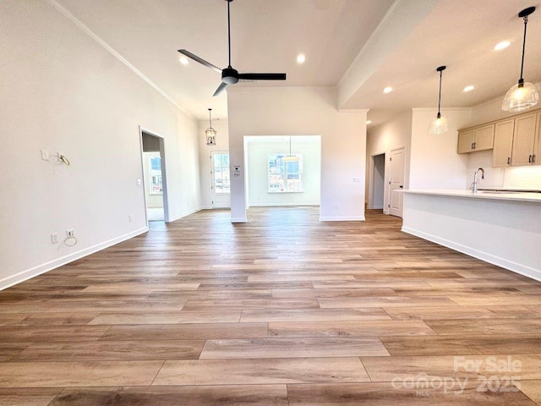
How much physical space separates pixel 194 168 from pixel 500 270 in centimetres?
813

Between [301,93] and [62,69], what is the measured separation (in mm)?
4621

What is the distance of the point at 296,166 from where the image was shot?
9.54 m

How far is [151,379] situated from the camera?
119 cm

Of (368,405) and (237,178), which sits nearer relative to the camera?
(368,405)

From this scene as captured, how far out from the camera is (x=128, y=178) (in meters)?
4.38

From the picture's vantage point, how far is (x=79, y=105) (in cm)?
326

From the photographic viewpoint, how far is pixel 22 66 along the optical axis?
8.15 feet

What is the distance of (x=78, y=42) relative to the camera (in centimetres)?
323

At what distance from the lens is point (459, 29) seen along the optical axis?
2521mm

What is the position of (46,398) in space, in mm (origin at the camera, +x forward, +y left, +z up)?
(1095, 1154, -1010)

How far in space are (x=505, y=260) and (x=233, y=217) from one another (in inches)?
203

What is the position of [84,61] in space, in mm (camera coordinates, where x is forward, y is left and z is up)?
(3338, 2933, 2228)

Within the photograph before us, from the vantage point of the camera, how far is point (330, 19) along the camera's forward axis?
3.12m

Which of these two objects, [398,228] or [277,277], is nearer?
[277,277]

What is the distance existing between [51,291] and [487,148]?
8217mm

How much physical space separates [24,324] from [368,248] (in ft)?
13.0

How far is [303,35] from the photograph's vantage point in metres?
3.47

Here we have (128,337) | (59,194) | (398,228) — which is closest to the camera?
(128,337)

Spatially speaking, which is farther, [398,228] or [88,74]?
[398,228]

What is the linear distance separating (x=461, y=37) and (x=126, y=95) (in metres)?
5.62

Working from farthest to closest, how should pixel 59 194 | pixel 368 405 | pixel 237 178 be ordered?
pixel 237 178 > pixel 59 194 > pixel 368 405

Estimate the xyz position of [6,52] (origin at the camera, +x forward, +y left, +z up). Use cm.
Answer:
(234, 292, 166)
